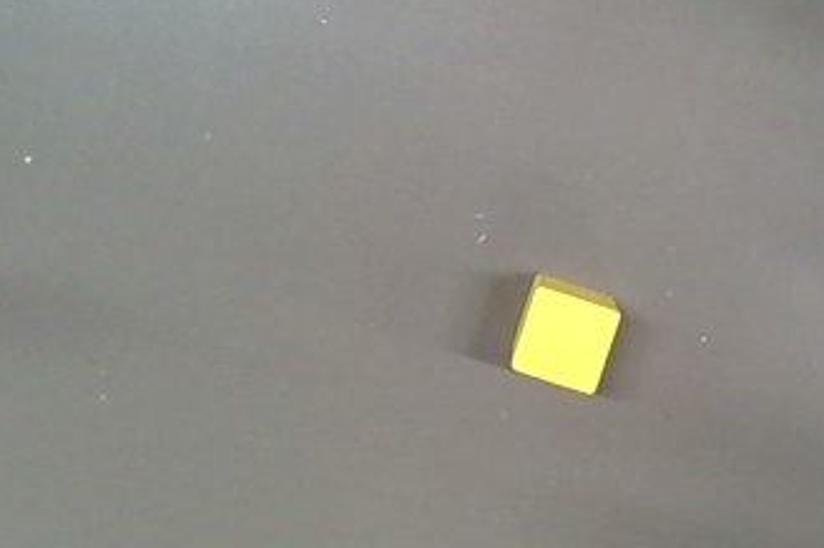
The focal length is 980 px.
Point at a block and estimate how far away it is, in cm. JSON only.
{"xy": [566, 338], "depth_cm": 53.7}
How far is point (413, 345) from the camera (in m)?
0.586
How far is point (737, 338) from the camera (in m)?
0.592
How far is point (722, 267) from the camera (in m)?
0.587
